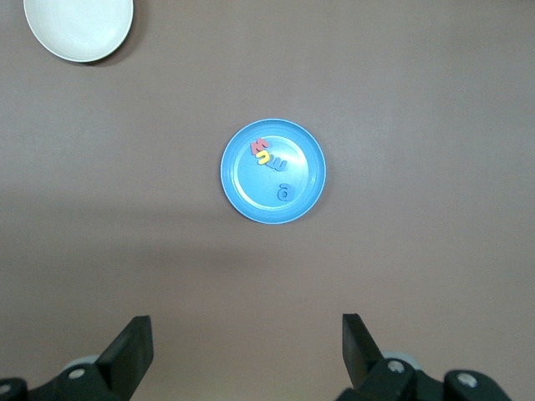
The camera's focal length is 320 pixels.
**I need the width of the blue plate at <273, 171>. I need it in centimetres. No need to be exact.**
20 centimetres

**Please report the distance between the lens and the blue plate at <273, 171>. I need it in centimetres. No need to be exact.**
63 centimetres

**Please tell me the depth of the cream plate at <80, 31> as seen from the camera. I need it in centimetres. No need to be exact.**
60 centimetres

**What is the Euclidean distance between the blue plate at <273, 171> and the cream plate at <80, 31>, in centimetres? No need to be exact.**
45 centimetres

